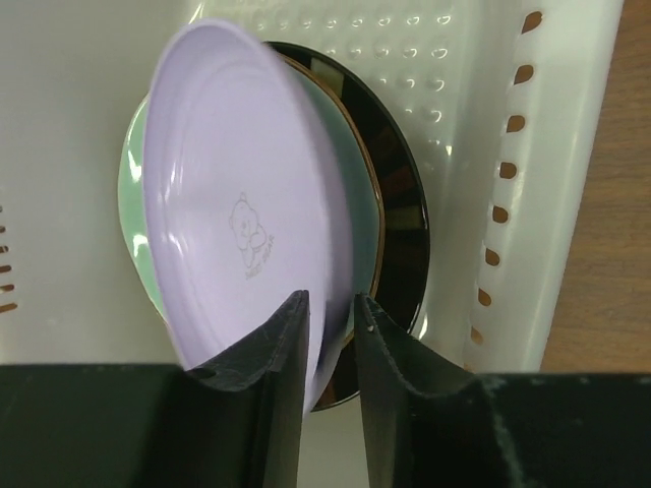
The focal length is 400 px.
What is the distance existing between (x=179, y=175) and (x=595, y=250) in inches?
9.90

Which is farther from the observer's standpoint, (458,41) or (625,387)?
(458,41)

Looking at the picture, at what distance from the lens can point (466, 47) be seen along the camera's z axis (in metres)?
0.23

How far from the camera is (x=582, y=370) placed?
9.50 inches

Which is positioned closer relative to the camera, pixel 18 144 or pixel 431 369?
pixel 431 369

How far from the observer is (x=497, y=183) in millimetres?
107

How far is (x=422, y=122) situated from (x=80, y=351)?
10.55 inches

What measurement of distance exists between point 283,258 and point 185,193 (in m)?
0.09

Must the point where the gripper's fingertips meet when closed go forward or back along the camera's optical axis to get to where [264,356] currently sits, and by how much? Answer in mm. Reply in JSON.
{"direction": "back", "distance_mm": 63}

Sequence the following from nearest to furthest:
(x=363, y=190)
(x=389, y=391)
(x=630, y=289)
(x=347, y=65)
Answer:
(x=389, y=391)
(x=363, y=190)
(x=630, y=289)
(x=347, y=65)

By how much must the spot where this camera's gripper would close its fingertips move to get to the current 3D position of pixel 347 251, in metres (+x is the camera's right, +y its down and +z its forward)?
(0.007, -0.017, 0.005)

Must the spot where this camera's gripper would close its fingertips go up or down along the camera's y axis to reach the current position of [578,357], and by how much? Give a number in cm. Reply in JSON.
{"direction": "down", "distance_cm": 4.7}

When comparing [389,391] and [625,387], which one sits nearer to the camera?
[625,387]

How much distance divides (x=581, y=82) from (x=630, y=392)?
0.271 ft

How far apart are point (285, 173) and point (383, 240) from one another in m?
0.06

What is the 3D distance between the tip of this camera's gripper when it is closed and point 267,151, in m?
0.09

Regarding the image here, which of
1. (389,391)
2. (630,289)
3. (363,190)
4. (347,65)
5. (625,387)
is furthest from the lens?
(347,65)

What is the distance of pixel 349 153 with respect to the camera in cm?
18.6

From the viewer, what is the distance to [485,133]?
0.23 m

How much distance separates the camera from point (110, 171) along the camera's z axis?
0.27 metres

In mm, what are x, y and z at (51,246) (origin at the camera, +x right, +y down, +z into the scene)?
(-179, -2, 250)

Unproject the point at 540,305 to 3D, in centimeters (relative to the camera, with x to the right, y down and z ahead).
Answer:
(5.4, 1.4, 10.3)

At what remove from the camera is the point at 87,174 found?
0.856 ft

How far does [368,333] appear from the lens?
0.10 m

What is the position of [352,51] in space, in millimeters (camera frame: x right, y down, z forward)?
(12, -128, 256)

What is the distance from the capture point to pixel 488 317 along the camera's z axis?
0.11 meters

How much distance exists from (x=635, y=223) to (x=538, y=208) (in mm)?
162
